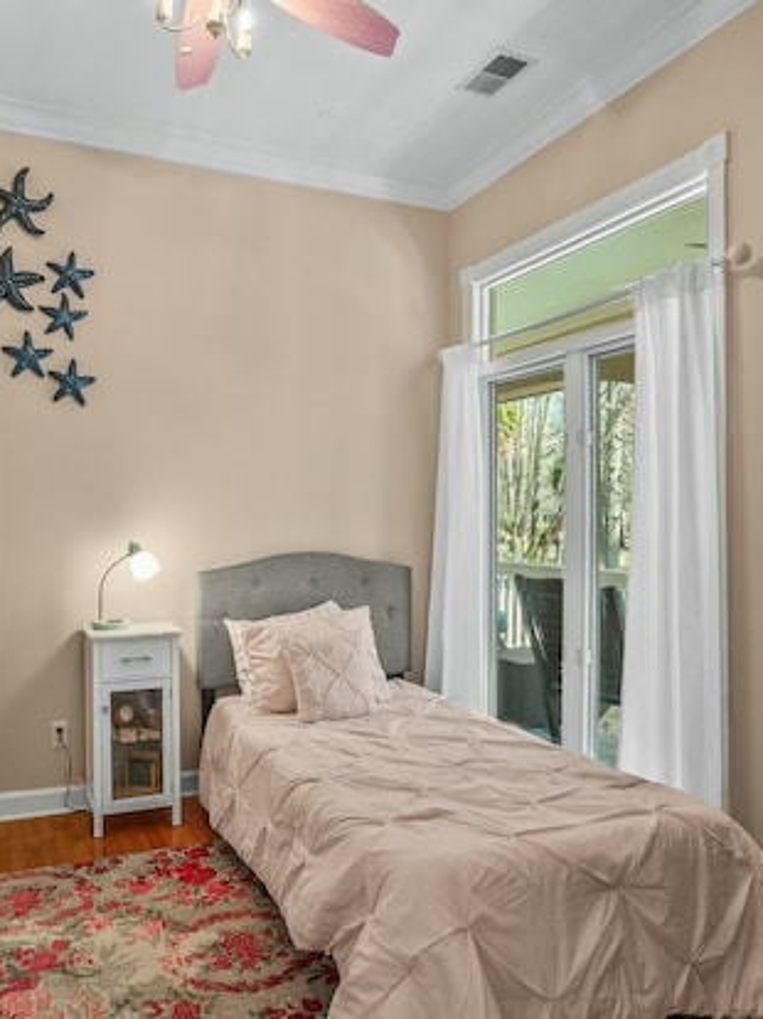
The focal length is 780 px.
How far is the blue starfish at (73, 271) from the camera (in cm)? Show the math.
Endpoints: (49, 271), (95, 271)
Physical span: about 20.0 cm
Span in pixels = 95 - 49 = 46 px
Distance from the camera = focal length * physical span / span in pixels = 780 * 20.0 / 46 = 339.1 cm
